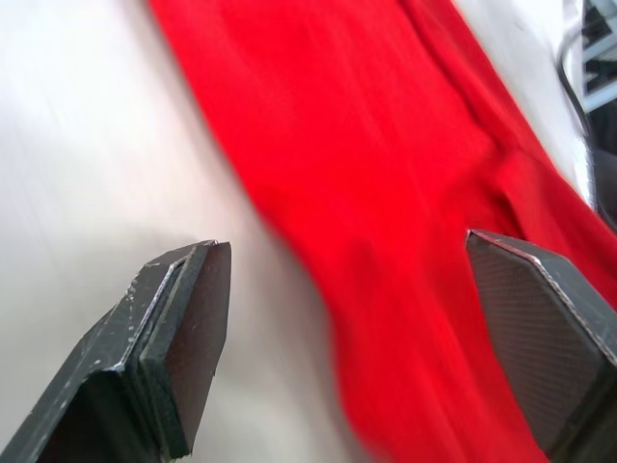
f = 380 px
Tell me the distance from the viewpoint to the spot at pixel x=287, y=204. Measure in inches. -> 4.5
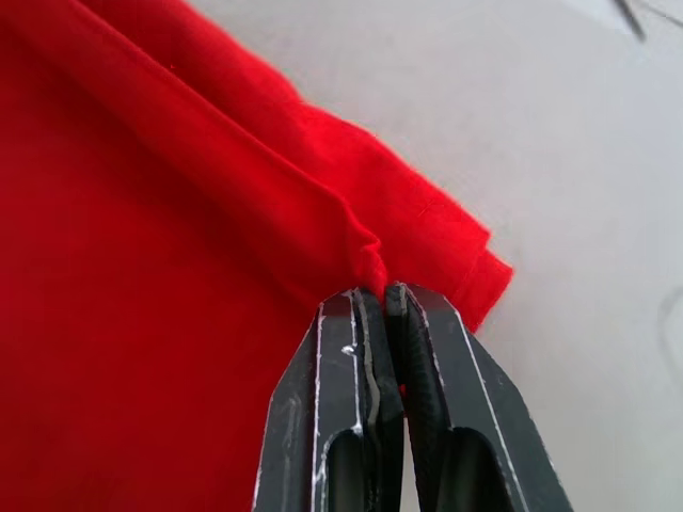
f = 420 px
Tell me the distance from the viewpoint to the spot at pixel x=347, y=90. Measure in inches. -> 5.4
